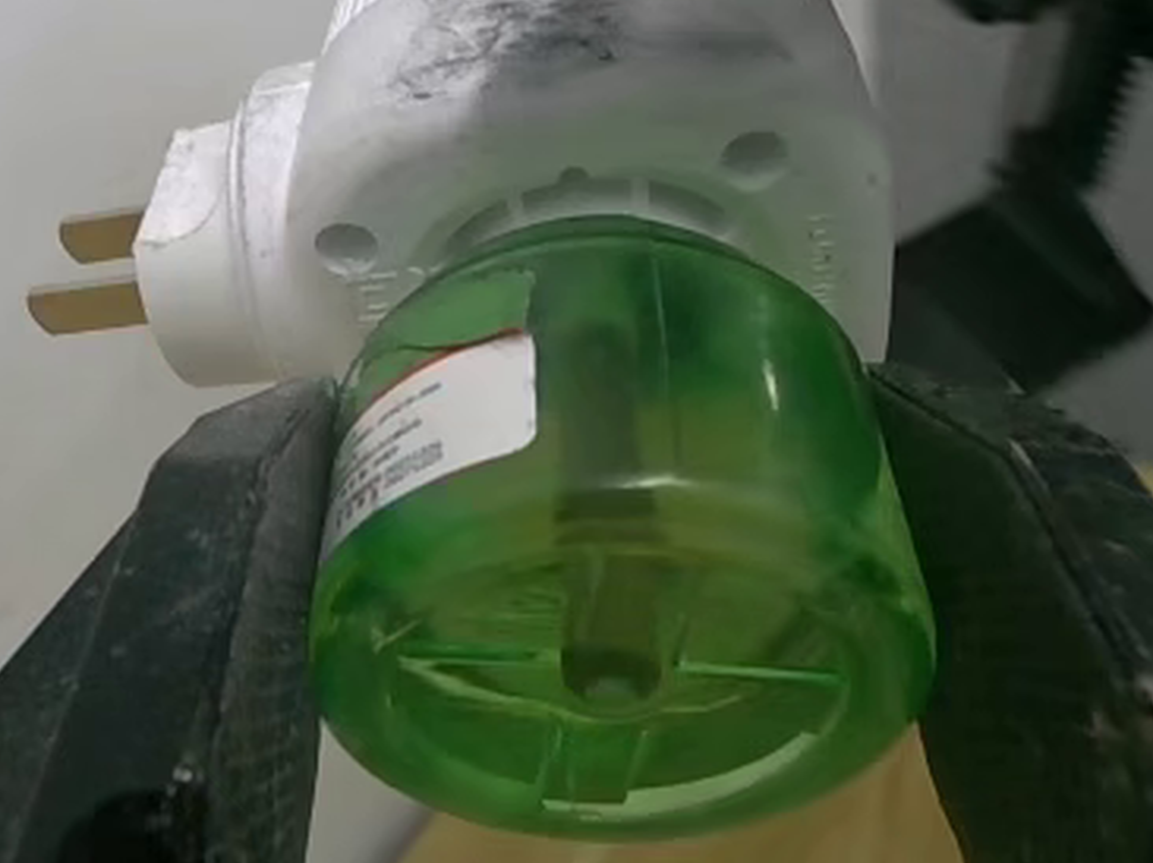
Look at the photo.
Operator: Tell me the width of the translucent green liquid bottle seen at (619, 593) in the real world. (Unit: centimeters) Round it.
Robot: The translucent green liquid bottle seen at (619, 593): about 4 cm.
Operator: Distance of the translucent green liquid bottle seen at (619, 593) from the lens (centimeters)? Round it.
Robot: That's 7 cm.
